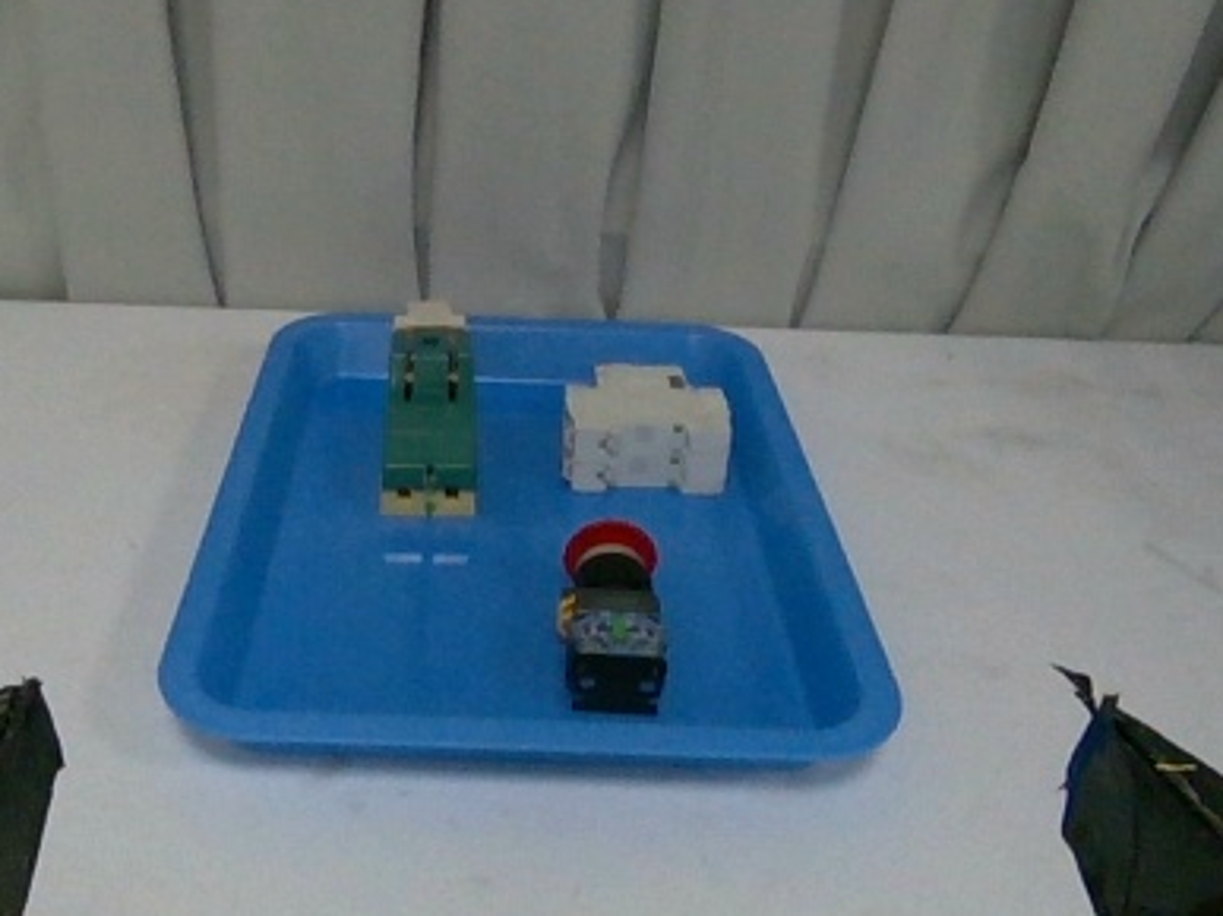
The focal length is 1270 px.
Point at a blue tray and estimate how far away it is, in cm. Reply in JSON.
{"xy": [339, 626], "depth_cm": 51.1}
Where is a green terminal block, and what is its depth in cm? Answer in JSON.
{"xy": [428, 412], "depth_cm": 60.0}
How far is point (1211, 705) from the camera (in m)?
0.48
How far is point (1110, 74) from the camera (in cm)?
63.0
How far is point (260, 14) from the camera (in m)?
0.64
